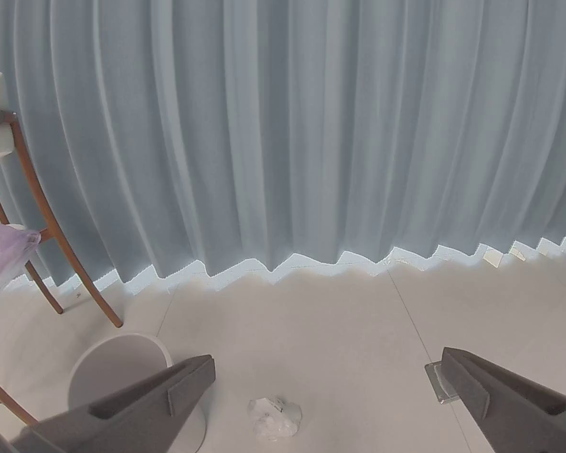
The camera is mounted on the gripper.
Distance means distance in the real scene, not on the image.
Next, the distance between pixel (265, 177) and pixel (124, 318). roughly 69 cm
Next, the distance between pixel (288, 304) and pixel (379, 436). roughly 47 cm
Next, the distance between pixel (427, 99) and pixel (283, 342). roughly 82 cm
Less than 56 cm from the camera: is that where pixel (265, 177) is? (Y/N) N
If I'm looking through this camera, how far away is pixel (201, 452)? roughly 42 cm
